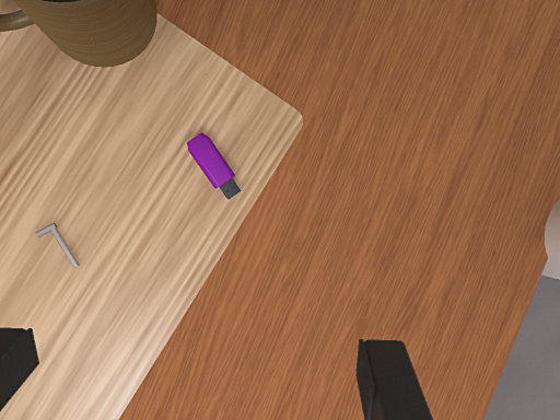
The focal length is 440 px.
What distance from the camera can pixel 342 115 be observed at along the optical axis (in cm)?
35.2

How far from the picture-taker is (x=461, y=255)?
0.377 meters

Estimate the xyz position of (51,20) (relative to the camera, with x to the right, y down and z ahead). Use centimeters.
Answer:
(-12.0, -10.0, 23.1)

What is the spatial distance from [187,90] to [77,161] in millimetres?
95

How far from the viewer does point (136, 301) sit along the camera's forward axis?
0.327 m

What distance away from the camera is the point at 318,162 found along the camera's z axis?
350 millimetres

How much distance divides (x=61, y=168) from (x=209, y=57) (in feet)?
0.442

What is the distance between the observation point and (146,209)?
0.326 meters

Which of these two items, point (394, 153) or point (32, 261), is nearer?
point (32, 261)

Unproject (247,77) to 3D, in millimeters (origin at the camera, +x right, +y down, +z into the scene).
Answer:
(-25, -102, 336)

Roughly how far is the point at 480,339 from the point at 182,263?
0.869 feet

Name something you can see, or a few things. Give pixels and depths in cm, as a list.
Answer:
- plug (213,164): 32.5 cm
- hex key (60,242): 31.2 cm

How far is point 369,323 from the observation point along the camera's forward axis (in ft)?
1.193

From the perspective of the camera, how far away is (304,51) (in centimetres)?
34.4

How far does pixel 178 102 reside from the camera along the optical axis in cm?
32.7

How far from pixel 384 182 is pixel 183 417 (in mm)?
244

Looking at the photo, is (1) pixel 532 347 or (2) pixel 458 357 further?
(1) pixel 532 347

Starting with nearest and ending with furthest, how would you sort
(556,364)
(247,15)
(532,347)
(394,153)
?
1. (247,15)
2. (394,153)
3. (556,364)
4. (532,347)
